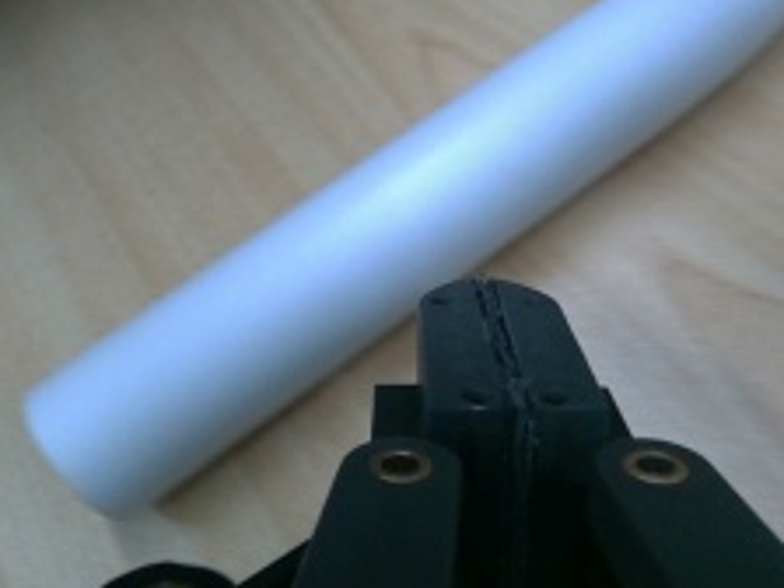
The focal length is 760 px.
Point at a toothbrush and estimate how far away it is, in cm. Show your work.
Pixel: (449, 190)
Edges: (447, 105), (533, 225)
Size in the image = sqrt((533 - 447)**2 + (225 - 105)**2) = 148 px
Real size ~ 2.5 cm
Depth = focal length * real size / size in the image = 760 * 2.5 / 148 = 12.8 cm
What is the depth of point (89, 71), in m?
0.177
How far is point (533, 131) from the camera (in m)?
0.120
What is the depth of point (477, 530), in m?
0.077
